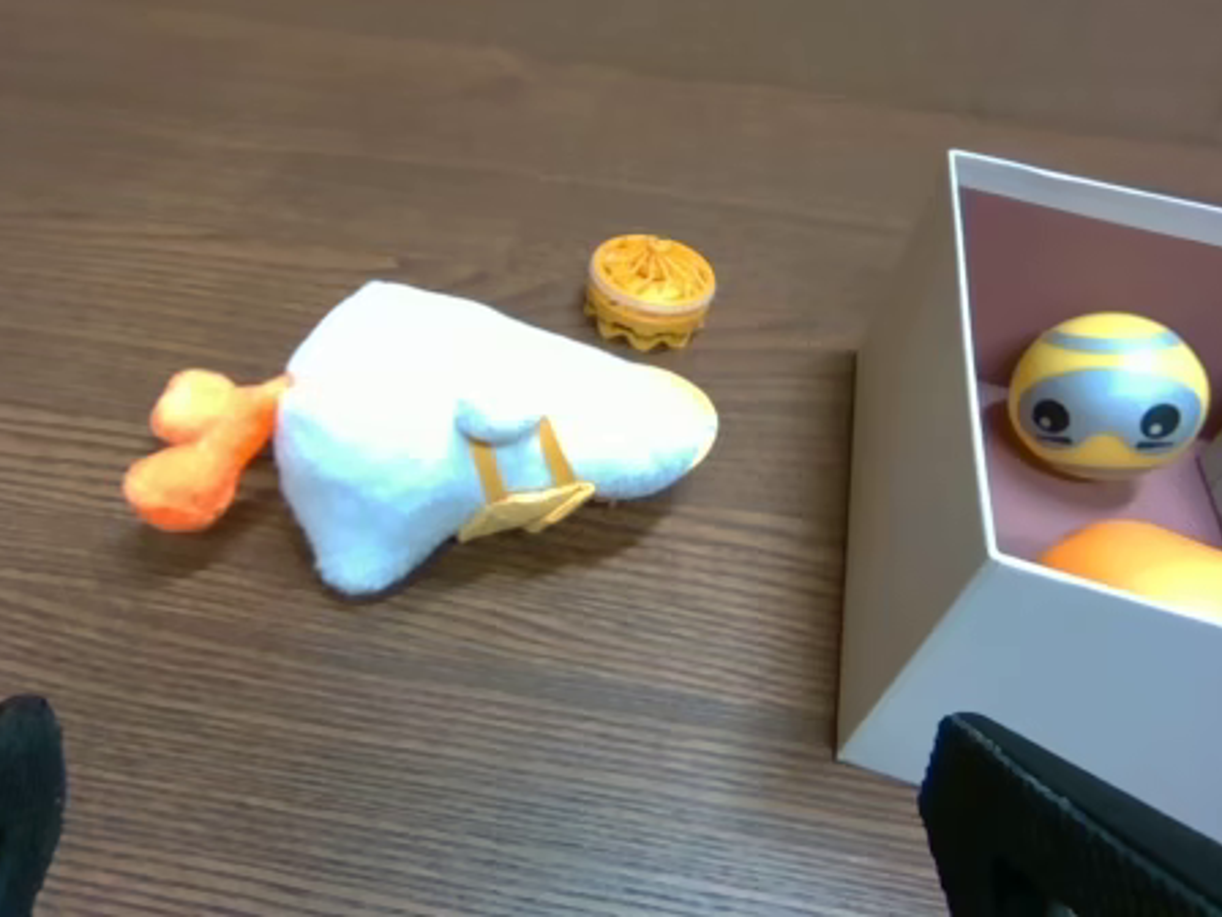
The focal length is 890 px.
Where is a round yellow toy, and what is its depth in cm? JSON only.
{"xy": [1111, 394], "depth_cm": 29.1}
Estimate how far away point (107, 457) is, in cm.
29.8
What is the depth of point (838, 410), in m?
0.345
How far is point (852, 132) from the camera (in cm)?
52.7
